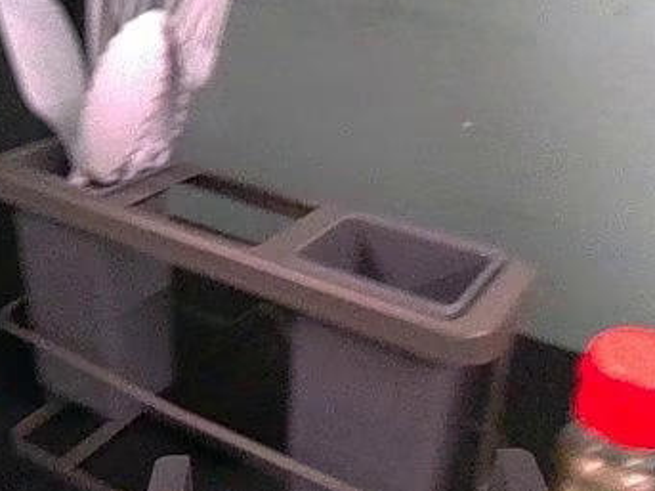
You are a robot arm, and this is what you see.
What's the camera depth reading for the surface at column 485, row 318, in centimetres?
23.7
What's the camera depth reading for the bottle @ column 613, row 484, in centimetres?
23.4
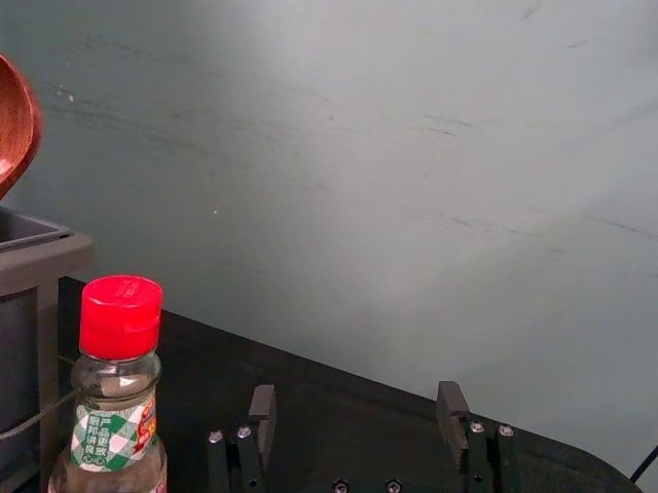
What's the camera depth reading for the surface at column 459, row 178, in centimetres?
62.9
What's the camera depth reading for the bottle @ column 116, row 412, in centimetres?
16.3
